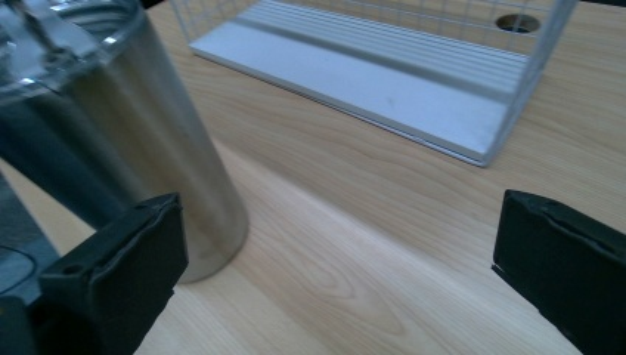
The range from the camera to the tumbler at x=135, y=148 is 14.8 centimeters.
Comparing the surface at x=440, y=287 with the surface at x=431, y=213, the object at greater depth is the surface at x=431, y=213.
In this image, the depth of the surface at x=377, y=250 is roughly 24.2 centimeters.
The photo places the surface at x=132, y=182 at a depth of 15.6 centimeters.
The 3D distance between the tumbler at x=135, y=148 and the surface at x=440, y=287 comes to 20.7 centimeters.
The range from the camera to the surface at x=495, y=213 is 24.9 centimeters.
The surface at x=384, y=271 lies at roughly 23.3 centimeters from the camera.
